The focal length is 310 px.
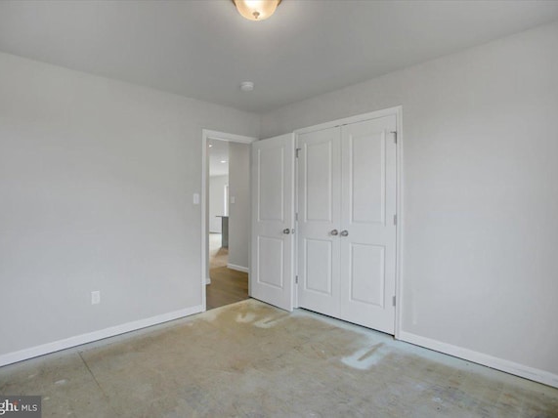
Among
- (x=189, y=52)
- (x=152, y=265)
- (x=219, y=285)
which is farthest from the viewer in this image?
(x=219, y=285)

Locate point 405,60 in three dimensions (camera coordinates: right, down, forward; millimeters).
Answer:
(1050, -1238, 2515)

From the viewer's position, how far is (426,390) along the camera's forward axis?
1.99m

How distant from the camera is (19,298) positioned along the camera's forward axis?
8.11ft

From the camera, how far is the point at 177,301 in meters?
3.36

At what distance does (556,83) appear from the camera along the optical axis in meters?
1.98

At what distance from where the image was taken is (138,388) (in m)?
2.08

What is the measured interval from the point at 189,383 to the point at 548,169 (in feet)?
9.32

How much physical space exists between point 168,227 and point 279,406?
2.11 m

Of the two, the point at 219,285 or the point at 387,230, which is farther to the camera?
the point at 219,285

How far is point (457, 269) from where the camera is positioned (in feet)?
7.88

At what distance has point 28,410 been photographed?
1.89 meters

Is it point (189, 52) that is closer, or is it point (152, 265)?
point (189, 52)

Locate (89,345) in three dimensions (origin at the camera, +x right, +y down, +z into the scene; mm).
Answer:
(-1662, 1198, 2730)

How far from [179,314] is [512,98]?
3.58 metres

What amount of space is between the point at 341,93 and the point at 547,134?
1781 mm

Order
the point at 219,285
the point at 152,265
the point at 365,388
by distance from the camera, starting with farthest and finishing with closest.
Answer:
the point at 219,285 → the point at 152,265 → the point at 365,388

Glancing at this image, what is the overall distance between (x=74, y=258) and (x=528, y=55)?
3.87m

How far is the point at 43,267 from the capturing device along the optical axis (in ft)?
8.45

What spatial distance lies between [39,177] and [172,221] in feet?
3.89

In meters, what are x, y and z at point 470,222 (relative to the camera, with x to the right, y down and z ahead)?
(1.48, 0.10, 2.33)

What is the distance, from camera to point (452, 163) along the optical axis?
7.94 ft

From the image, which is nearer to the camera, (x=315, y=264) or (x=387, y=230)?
(x=387, y=230)
